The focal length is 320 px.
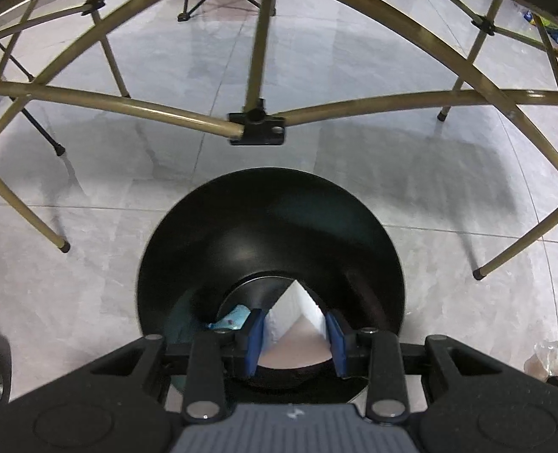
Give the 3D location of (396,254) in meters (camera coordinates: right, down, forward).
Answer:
(0.095, 0.022, 0.245)

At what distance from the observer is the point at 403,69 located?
2.630ft

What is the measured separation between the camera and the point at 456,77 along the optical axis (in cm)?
81.0

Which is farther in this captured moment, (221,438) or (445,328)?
(445,328)

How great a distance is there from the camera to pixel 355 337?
0.341 feet

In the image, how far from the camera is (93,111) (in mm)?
714

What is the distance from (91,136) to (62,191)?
0.16m

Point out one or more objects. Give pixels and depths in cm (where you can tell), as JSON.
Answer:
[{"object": "folded white paper", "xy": [294, 330], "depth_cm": 12.7}, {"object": "blue scrap", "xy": [233, 320]}, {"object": "black trash bin", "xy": [273, 220], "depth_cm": 33.9}]

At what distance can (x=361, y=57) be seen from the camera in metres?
0.81

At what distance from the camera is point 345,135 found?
66.6 cm

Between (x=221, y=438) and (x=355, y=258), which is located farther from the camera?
(x=355, y=258)

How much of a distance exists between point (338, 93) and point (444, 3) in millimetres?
1124

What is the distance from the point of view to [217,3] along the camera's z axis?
3.239ft

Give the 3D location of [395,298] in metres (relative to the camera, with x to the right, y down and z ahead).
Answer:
(0.095, 0.059, 0.242)

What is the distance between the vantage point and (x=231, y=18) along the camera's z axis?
0.92 metres

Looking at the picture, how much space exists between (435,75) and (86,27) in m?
1.38

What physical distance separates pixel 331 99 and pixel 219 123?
550 millimetres

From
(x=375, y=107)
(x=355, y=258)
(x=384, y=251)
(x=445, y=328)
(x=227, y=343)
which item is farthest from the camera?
(x=445, y=328)
